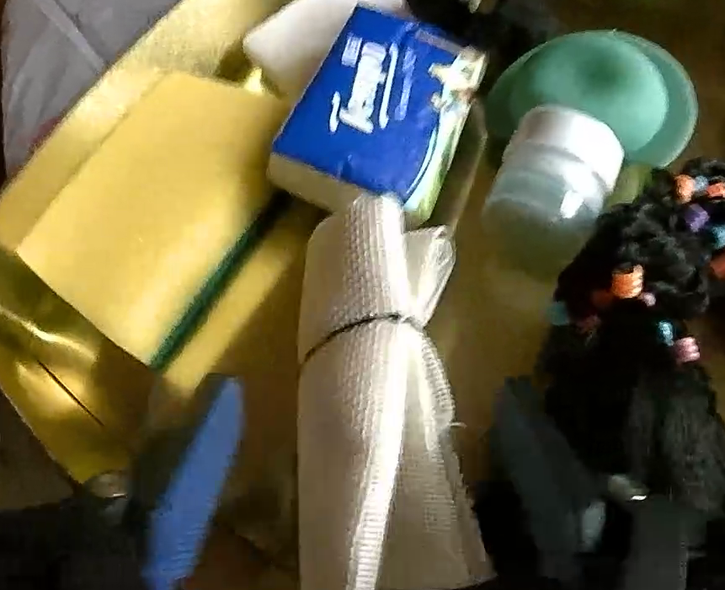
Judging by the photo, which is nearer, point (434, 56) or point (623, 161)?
point (623, 161)

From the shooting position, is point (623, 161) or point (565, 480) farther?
point (623, 161)

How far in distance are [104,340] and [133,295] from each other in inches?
1.70

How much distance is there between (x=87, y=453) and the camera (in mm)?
122

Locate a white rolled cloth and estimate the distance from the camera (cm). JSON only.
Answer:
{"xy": [379, 383], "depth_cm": 11.2}

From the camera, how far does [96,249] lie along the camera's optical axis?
5.87 inches

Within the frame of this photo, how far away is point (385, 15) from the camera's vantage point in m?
0.164

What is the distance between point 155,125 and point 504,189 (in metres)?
0.125

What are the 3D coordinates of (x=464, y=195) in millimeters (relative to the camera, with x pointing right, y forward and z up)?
(35, 173, 34)

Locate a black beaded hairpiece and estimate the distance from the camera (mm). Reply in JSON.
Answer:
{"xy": [656, 264], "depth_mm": 113}

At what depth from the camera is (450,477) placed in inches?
4.46

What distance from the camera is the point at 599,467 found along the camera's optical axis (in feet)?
0.303

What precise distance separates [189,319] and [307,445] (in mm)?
73

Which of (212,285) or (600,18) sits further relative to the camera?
(600,18)

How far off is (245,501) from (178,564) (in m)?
0.070

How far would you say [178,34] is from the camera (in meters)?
0.188

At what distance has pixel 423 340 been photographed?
0.391 ft

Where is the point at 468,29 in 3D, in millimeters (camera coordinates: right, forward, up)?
(38, 165, 94)

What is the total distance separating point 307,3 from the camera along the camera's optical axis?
0.677 feet
